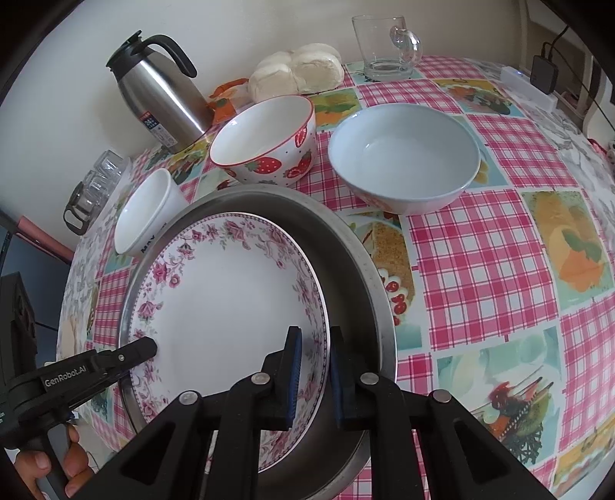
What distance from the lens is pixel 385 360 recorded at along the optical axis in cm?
9.3

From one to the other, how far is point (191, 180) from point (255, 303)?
262 millimetres

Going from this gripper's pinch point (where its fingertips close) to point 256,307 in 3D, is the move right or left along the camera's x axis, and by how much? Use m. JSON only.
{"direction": "left", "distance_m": 0.038}

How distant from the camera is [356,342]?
105mm

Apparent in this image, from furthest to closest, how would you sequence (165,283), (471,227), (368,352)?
(165,283) → (471,227) → (368,352)

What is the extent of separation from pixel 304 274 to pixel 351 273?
27 millimetres

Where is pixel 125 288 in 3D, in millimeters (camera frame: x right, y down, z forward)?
(-280, 26, 276)

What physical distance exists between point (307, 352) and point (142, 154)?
70.9 centimetres

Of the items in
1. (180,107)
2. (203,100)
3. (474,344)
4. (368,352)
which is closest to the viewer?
(368,352)

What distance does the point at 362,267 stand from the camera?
0.359 ft

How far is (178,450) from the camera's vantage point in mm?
42

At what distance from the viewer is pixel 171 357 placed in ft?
0.546

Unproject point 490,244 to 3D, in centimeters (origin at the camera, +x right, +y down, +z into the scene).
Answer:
(14.4, -2.1, 15.0)

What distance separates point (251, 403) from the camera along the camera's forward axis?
0.063 metres

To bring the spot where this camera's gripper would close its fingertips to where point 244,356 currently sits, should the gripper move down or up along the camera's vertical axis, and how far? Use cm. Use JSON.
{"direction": "down", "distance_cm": 2.0}

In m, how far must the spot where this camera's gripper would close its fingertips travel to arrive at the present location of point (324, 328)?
0.025

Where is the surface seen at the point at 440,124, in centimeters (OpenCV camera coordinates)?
(10.9, -12.4, 14.9)

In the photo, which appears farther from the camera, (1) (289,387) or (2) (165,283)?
(2) (165,283)

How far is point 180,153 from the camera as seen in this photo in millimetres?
371

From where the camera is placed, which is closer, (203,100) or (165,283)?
(165,283)

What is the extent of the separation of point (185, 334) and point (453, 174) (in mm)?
248

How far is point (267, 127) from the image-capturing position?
0.781 feet

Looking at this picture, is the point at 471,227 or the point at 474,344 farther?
the point at 471,227

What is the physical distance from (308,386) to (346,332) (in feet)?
0.116

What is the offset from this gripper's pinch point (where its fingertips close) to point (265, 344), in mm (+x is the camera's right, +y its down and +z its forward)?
(-31, 10, 14)

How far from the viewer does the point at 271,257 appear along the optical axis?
0.153 metres
